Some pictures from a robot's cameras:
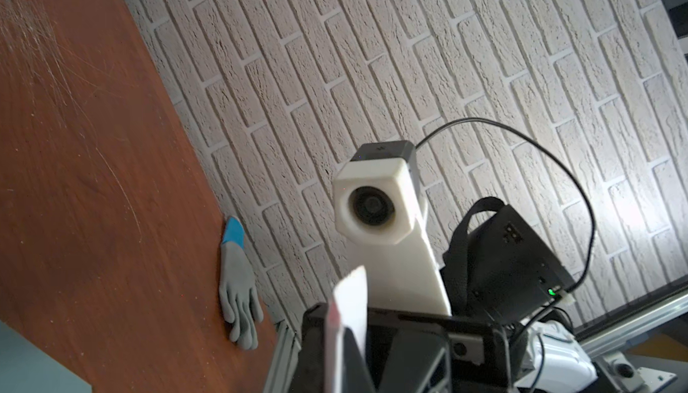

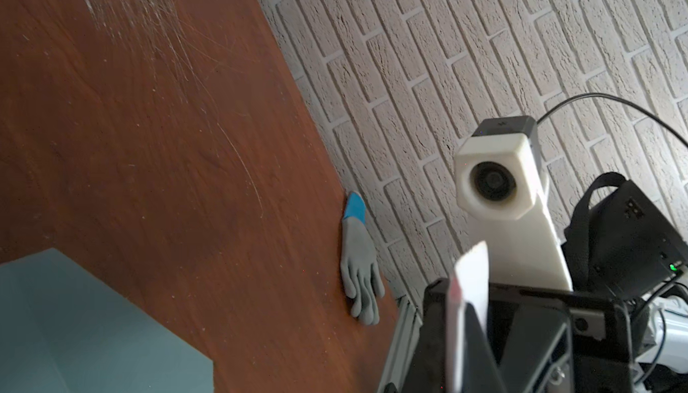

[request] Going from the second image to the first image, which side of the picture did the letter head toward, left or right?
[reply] left
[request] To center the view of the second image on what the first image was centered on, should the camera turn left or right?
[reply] right
